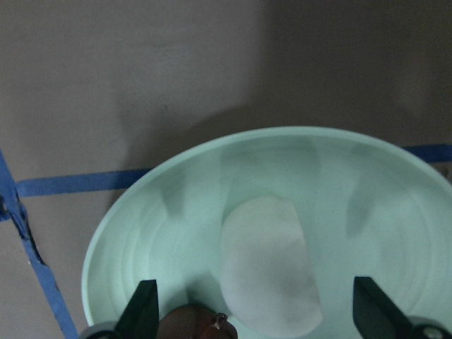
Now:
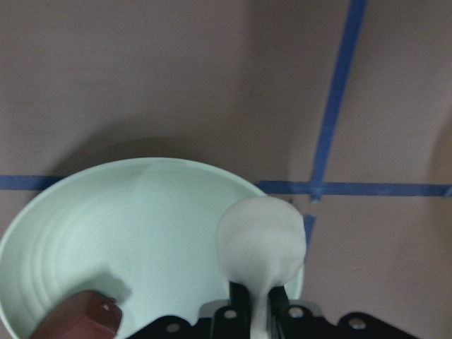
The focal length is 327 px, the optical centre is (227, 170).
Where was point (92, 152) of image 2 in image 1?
[177, 132]
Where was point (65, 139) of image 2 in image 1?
[142, 120]
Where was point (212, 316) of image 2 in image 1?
on the gripper
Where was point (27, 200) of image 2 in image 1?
[108, 202]
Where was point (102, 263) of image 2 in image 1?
[202, 270]
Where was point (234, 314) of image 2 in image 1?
on the gripper
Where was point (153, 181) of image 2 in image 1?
[258, 161]
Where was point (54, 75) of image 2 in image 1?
[119, 36]
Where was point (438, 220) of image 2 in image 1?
out of view
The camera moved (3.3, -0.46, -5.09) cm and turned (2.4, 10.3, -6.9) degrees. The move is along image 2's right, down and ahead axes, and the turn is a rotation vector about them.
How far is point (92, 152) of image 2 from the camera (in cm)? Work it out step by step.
In image 1: (177, 132)
Lens distortion: small
Corrected for the turn = (177, 132) rotated by (-2.4, -10.3, 6.9) degrees = (119, 135)
Disparity in x = 119 - 92 = 27 px
Pixels from centre = 119 - 227 = -108 px
Depth = (focal length * move right - pixels from centre * move ahead) / disparity = (327 * 3.3 - (-108) * (-5.09)) / 27 = (1079.1 - 549.72) / 27 = 529.38 / 27 = 19.6 cm
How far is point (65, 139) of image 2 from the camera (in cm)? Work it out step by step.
In image 1: (142, 120)
Lens distortion: small
Corrected for the turn = (142, 120) rotated by (-2.4, -10.3, 6.9) degrees = (83, 117)
Disparity in y = 117 - 139 = -22 px
Pixels from centre = 117 - 170 = -53 px
Depth = (focal length * move down - pixels from centre * move ahead) / disparity = (327 * (-0.46) - (-53) * (-5.09)) / (-22) = (-150.42 - 269.77) / (-22) = -420.19 / (-22) = 19.1 cm
